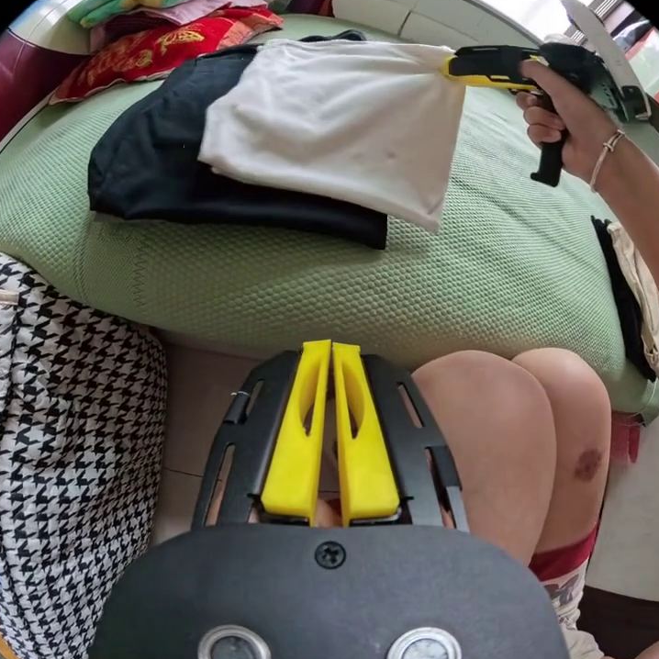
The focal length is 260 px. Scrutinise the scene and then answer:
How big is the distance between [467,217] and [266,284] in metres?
0.269

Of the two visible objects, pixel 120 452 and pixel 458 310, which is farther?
pixel 120 452

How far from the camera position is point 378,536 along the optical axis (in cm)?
4.4

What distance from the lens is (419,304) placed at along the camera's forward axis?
25.5 centimetres

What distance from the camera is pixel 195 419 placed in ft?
1.833

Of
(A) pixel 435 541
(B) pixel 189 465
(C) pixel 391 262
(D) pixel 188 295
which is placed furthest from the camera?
(B) pixel 189 465

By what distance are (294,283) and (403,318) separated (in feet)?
0.368

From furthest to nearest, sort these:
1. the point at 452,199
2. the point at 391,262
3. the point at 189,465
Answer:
1. the point at 189,465
2. the point at 452,199
3. the point at 391,262

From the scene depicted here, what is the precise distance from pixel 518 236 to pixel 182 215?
0.426m

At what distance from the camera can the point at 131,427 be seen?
34.8 cm

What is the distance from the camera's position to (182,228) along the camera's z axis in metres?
0.211

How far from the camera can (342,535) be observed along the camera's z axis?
45mm

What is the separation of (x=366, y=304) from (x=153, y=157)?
245mm

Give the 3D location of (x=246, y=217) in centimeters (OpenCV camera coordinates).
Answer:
(-6.8, -9.3, 19.7)

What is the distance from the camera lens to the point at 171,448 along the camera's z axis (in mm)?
527

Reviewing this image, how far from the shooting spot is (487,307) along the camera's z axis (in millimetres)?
266

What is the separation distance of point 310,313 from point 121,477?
44.9 centimetres

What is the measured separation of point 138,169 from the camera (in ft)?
0.536

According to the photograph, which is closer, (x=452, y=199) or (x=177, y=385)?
(x=452, y=199)

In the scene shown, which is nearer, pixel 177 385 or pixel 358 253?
pixel 358 253

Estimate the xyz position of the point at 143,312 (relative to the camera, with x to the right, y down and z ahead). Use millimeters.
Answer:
(-188, -22, 224)

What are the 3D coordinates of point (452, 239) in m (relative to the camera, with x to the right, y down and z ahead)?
(0.147, -0.111, 0.281)

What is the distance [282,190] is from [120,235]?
0.539 ft
